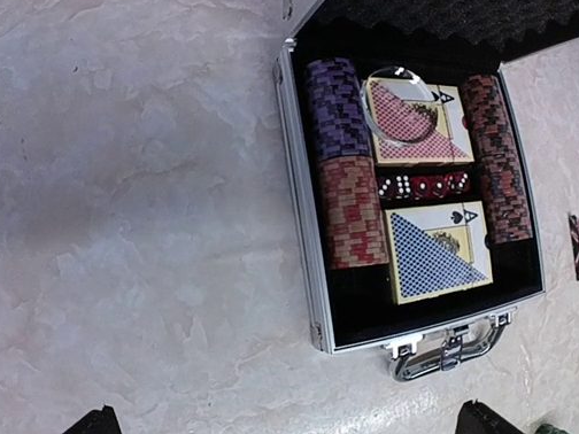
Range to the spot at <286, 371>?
The image puts the spot at <286, 371> at a depth of 0.258m.
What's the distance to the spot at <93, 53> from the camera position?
The spot at <93, 53> lies at roughly 0.256m from the camera.
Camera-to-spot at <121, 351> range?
Seen from the camera, the spot at <121, 351> lies at a depth of 0.232m.
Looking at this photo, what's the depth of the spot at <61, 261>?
The spot at <61, 261> lies at roughly 0.230m from the camera.
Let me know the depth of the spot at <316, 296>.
The estimated depth of the spot at <316, 296> from the camera is 0.249m.
